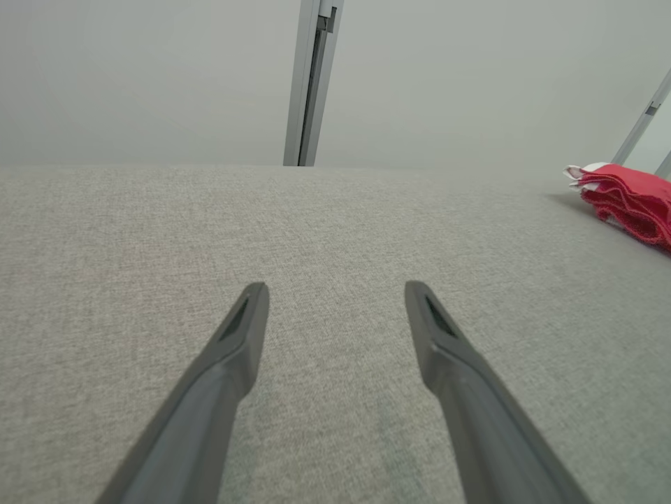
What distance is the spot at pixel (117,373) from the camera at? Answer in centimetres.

~12.4 centimetres

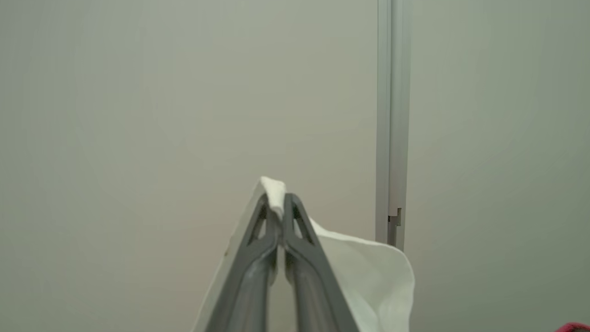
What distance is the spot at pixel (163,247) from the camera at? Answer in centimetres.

~39.9 centimetres

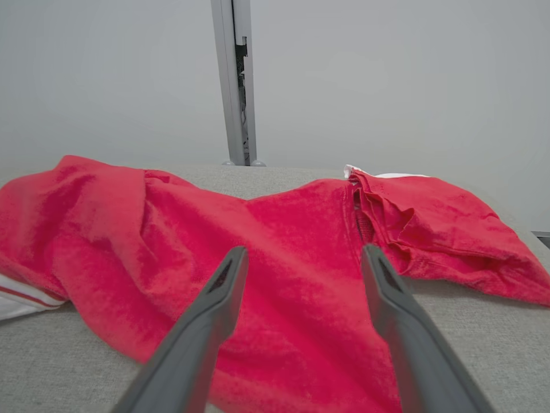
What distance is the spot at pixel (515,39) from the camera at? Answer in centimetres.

~51.4 centimetres

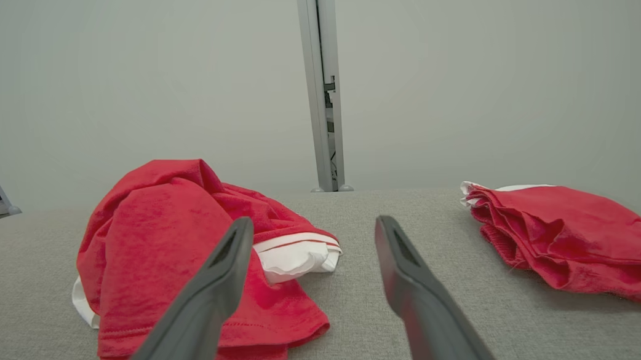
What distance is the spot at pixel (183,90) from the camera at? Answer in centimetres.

~69.3 centimetres

